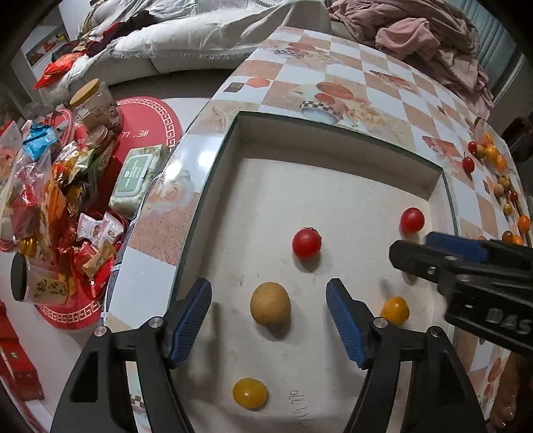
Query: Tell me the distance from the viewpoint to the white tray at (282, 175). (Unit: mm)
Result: ~170 mm
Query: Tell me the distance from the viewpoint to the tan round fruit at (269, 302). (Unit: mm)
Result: ~110 mm
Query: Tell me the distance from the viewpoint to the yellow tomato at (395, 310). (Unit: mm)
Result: ~114 mm
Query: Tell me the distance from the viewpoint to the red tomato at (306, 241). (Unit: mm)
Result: ~131 mm
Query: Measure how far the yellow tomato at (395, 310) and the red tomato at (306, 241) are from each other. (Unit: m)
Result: ~0.081 m
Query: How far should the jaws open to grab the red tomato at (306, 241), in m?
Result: ~0.019 m
